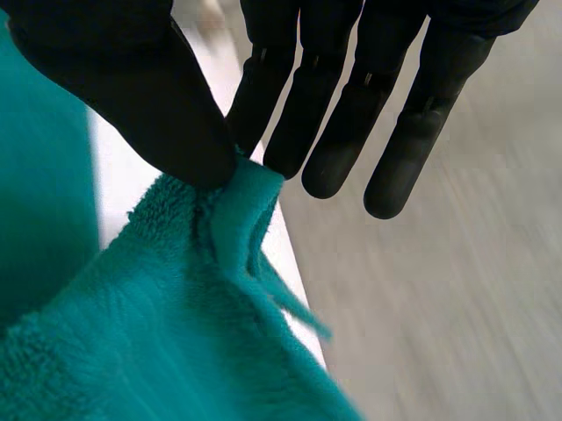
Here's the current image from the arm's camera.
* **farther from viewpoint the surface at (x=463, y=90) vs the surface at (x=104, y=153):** The surface at (x=463, y=90).
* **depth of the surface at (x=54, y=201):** 253mm.
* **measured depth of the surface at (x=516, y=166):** 564mm.
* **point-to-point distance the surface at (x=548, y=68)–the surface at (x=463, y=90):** 126mm.
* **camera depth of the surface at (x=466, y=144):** 598mm.
